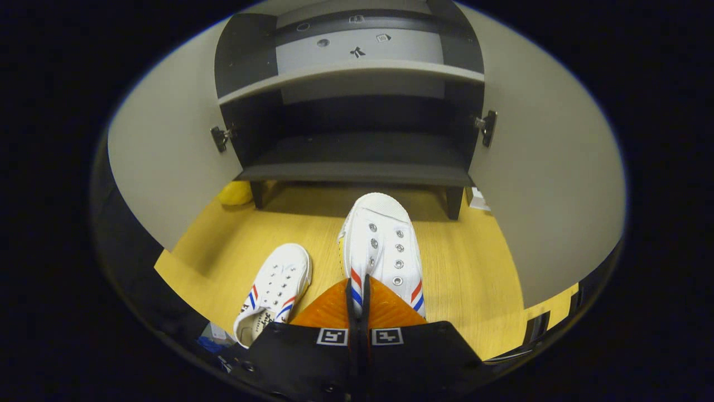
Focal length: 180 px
(1) Can you tell how much farther the camera is from the open cabinet near (357,151) than from the bare wooden tabletop near (468,268)?
Solution: 92mm
(2) Give me the range from the camera to the white canvas shoe near (381,245).
Solution: 160mm
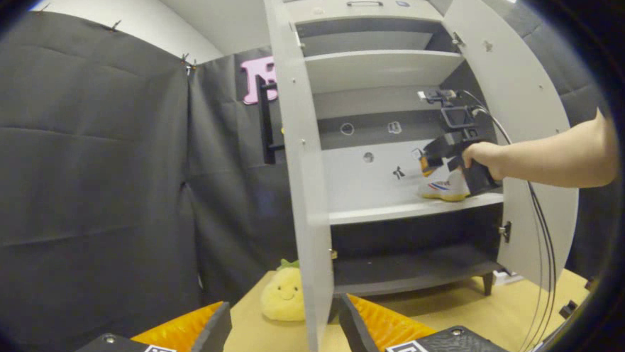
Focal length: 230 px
(3) Can you tell how much farther the camera is from the surface at (218,297) than from the yellow plush toy near (283,293)?
Solution: 531mm
(4) Give me the range from the camera to the shoe cabinet near (388,213).
Solution: 448mm
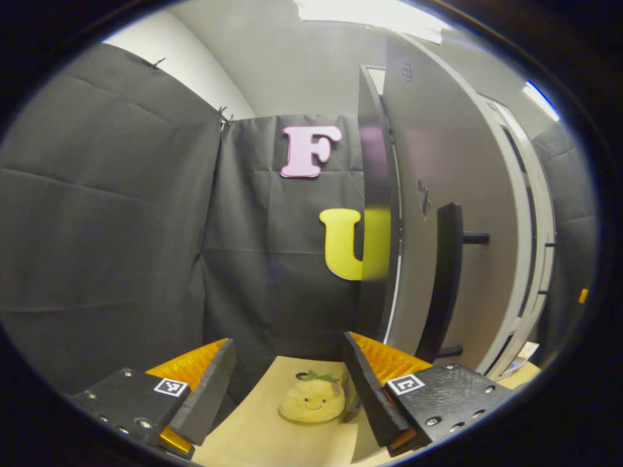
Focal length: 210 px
(5) Can you tell how much farther the camera is from the surface at (258,133) than from the surface at (372,363)?
Solution: 1108mm
(6) Give me the range from the camera to the surface at (266,85).
Solution: 2502mm
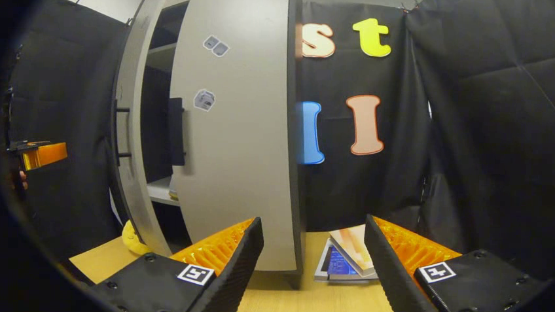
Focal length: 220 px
(7) Can you tell how much farther the camera is from the surface at (394,207) than from the surface at (442,15)?
Solution: 451mm
(8) Give me the range from the camera to the shelf near (161,190).
Solution: 566mm
